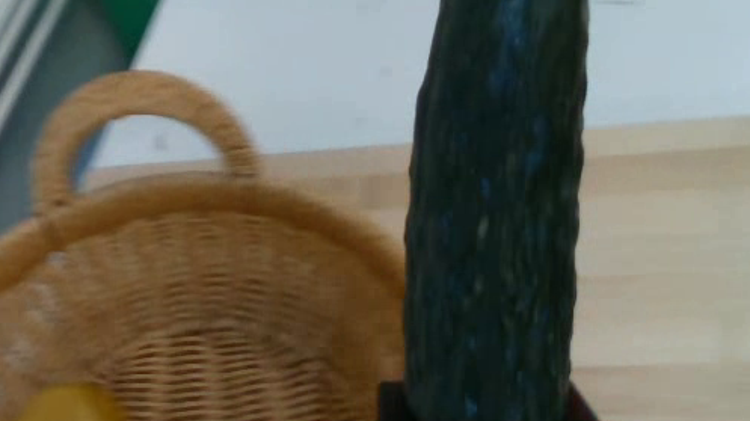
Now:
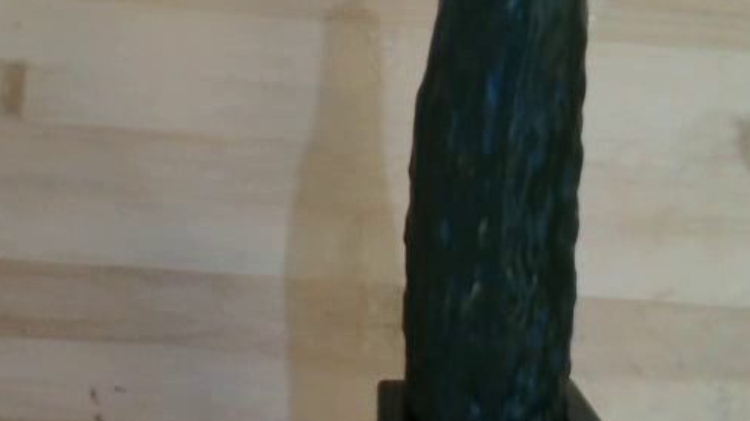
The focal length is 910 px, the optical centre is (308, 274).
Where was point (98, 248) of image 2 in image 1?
hidden
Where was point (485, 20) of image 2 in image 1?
moved
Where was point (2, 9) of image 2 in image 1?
hidden
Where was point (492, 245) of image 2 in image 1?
moved
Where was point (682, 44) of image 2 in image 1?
out of view
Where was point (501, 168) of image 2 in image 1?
moved
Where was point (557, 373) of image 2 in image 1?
on the gripper
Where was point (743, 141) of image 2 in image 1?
out of view
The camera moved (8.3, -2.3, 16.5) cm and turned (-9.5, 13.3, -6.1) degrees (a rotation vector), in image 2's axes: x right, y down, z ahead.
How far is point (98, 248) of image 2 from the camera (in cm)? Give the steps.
Same point in image 1: hidden, so can't triangulate
Depth ~ 29.1 cm
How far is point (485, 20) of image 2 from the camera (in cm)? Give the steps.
Same point in image 1: it moved, so can't triangulate
Depth ~ 14.9 cm
